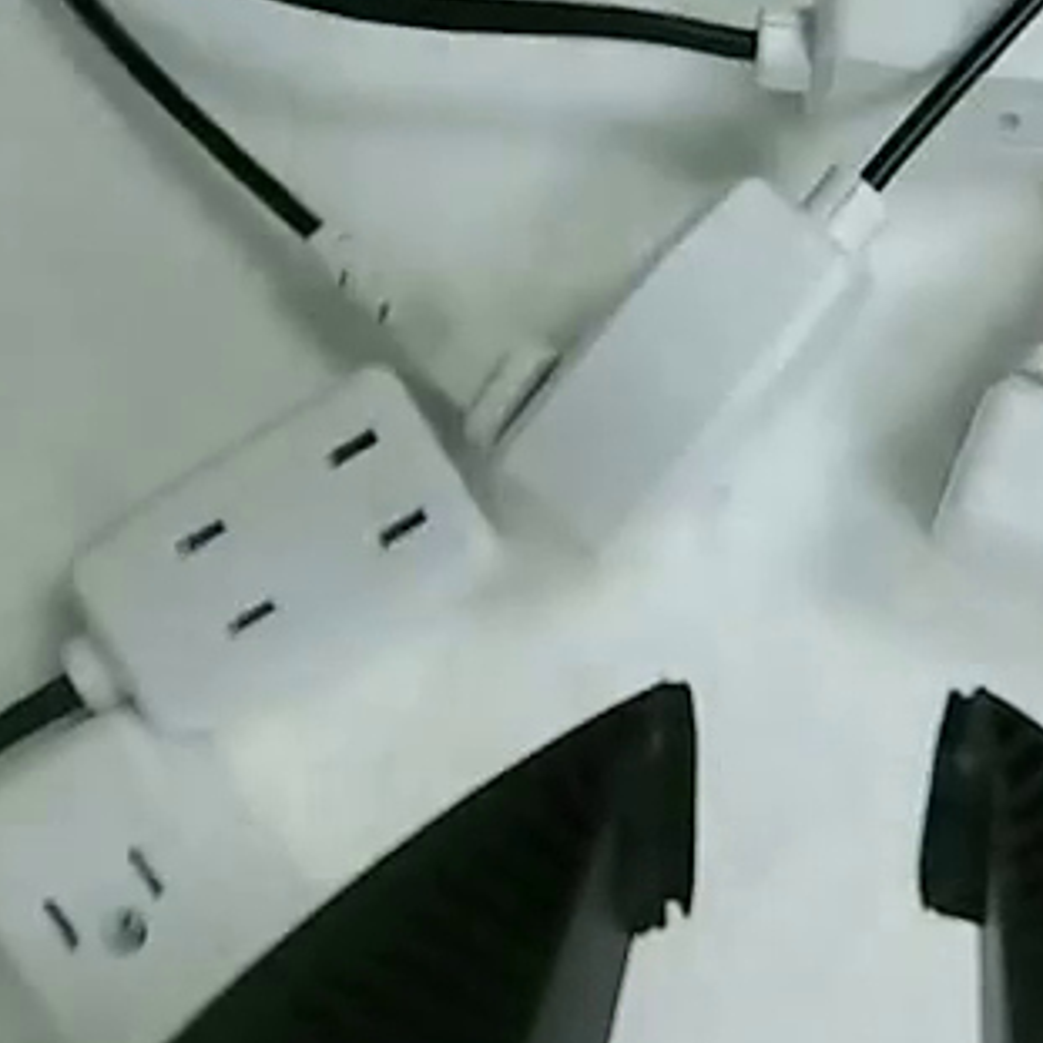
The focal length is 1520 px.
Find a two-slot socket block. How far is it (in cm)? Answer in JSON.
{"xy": [276, 568], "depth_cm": 20.5}
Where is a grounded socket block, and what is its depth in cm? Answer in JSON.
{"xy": [95, 913], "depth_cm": 18.7}
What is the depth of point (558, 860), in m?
0.111
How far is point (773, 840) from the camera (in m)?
0.209
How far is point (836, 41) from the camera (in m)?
0.181
